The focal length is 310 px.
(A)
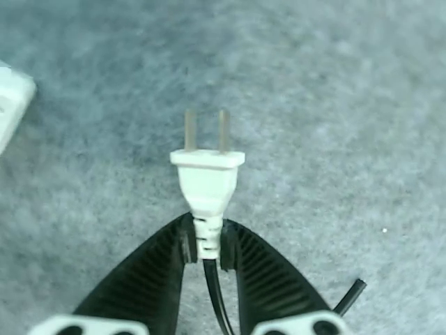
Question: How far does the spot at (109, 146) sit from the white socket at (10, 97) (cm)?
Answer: roughly 3.8 cm

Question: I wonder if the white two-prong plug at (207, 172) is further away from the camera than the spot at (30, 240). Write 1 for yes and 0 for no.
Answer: 0

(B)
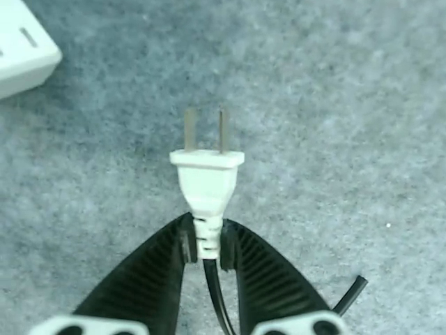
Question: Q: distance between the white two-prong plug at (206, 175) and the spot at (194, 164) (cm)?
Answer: roughly 0.6 cm

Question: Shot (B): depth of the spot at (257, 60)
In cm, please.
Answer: roughly 11.9 cm

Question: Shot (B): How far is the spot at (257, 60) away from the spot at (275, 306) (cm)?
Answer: roughly 8.5 cm

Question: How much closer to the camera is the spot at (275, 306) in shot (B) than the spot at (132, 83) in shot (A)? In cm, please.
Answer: 4.1 cm

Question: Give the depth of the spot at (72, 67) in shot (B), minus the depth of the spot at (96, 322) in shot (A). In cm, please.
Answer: 4.8 cm

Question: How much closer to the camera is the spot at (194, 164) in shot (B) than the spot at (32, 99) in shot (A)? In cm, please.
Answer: 2.2 cm

